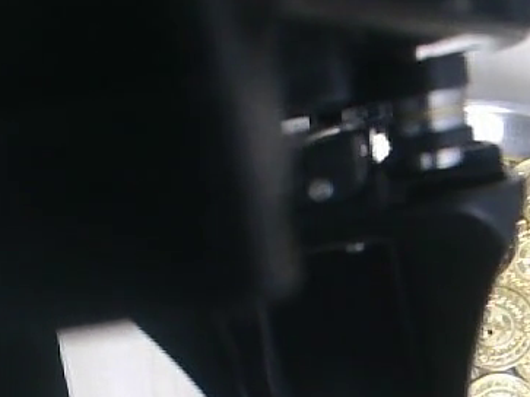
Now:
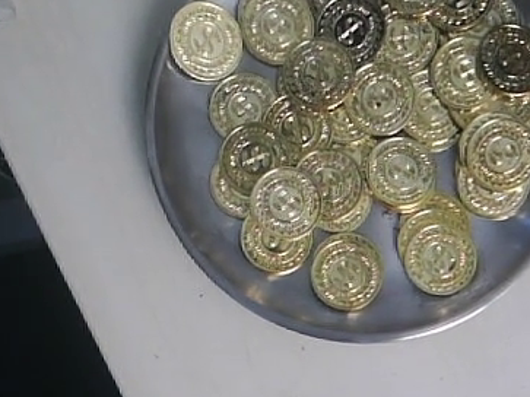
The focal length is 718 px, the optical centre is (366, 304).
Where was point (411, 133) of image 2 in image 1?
[522, 373]
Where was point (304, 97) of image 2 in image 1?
hidden
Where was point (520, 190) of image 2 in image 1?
out of view
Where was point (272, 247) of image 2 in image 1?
out of view
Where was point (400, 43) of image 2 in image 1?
out of view
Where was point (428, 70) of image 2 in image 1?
out of view
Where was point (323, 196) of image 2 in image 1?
out of view
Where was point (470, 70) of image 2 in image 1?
out of view
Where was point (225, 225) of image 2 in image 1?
out of view
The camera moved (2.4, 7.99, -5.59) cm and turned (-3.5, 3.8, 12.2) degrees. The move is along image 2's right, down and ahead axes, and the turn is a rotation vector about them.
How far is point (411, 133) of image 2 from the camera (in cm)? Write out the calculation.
Same point in image 1: (522, 373)
Lens distortion: small
Without the rotation = (522, 373) rotated by (3.5, -3.8, -12.2) degrees = (479, 300)
Shift in y = 300 - 133 = 167 px
Pixels from centre = 300 - 304 = -4 px
Depth = (focal length * move down - pixels from centre * move ahead) / shift = (718 * 7.99 - (-4) * (-5.59)) / 167 = (5736.82 - 22.36) / 167 = 5714.46 / 167 = 34.2 cm
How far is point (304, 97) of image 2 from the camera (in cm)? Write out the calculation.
Same point in image 1: hidden, so can't triangulate
Depth by eye ≈ 33.8 cm
